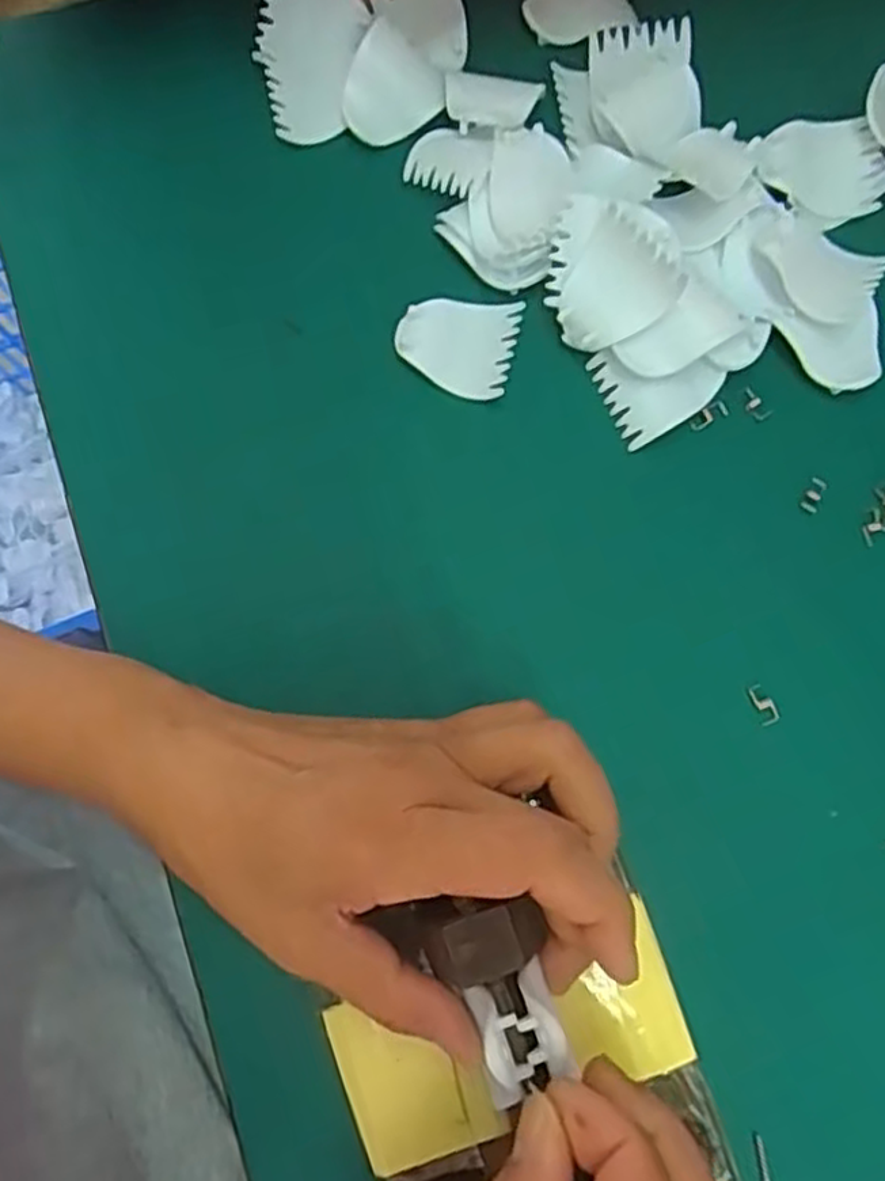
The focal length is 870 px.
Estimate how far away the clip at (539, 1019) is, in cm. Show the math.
Edges: (474, 986), (518, 1104)
Physical span ~ 3.5 cm
Span in pixels = sqrt((518 - 474)**2 + (1104 - 986)**2) = 126 px
Depth = focal length * physical span / span in pixels = 870 * 3.5 / 126 = 24.2 cm
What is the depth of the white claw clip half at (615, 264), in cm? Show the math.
Edges: (593, 196), (593, 353)
Physical span ~ 5.7 cm
Span in pixels = 353 - 196 = 157 px
Depth = focal length * physical span / span in pixels = 870 * 5.7 / 157 = 31.6 cm
